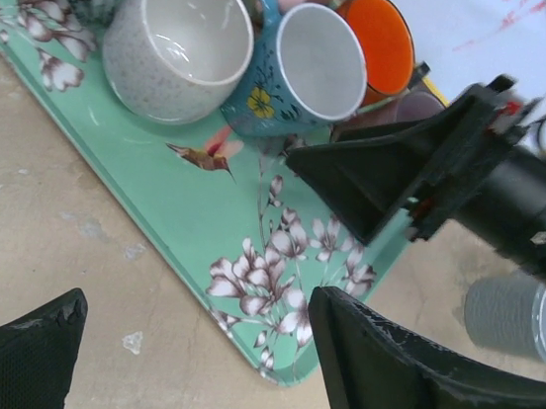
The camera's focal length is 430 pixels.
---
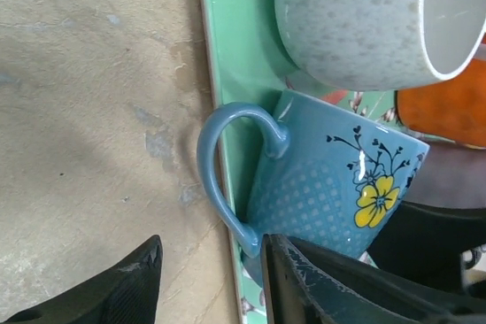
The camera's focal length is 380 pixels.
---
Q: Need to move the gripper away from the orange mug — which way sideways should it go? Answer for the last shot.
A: Left
